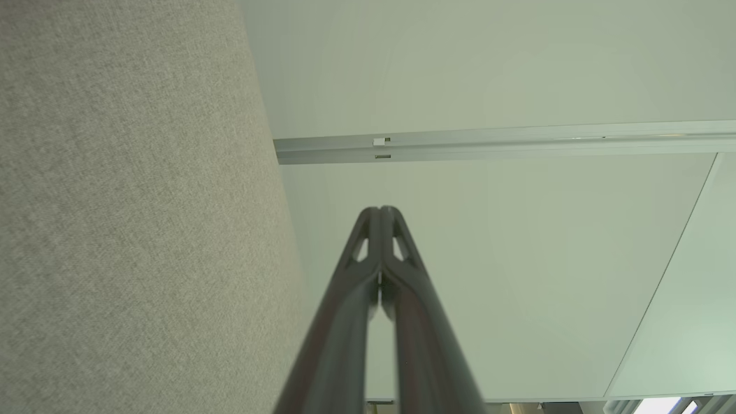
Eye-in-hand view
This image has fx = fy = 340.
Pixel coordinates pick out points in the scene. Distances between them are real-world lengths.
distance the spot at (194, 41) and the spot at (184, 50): About 16 millimetres.
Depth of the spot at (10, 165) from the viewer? About 122 millimetres.
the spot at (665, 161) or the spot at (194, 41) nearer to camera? The spot at (194, 41).
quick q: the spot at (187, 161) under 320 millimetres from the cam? Yes.
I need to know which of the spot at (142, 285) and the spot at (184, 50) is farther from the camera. The spot at (184, 50).
